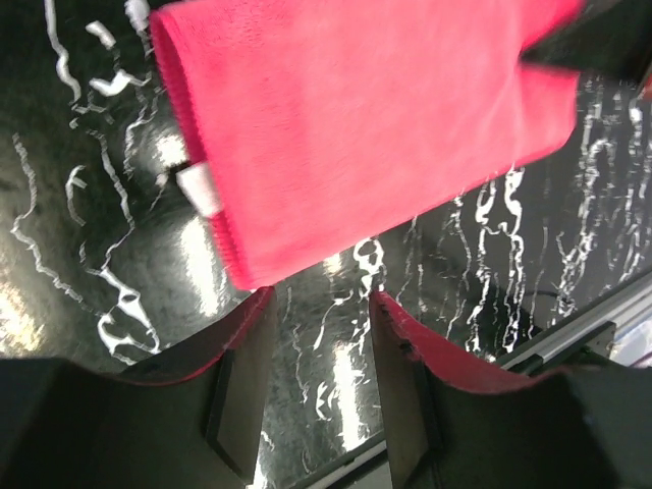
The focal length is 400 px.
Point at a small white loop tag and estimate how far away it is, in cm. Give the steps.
Position in the image: (196, 180)
Endpoints: (190, 166), (208, 216)
Span in pixels = √((208 − 190)² + (216 − 166)²) = 53 px
True span ≈ 2.7 cm
Distance from the camera = focal length × true span / span in pixels = 400 × 2.7 / 53 = 20.4 cm
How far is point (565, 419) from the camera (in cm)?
3.5
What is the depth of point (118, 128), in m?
0.188
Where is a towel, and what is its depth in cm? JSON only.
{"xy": [338, 117], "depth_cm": 23.0}
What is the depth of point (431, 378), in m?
0.069
